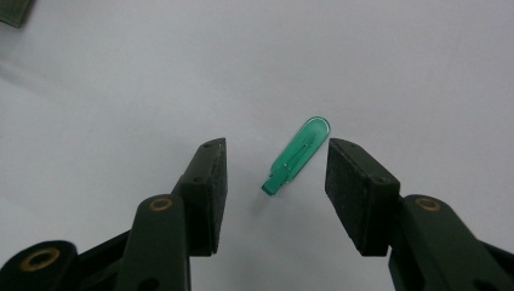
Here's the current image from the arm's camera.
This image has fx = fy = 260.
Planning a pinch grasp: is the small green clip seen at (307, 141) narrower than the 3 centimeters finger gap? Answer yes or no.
yes
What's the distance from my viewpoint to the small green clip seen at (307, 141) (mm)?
about 152 millimeters
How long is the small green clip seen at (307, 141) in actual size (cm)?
about 5.3 centimeters
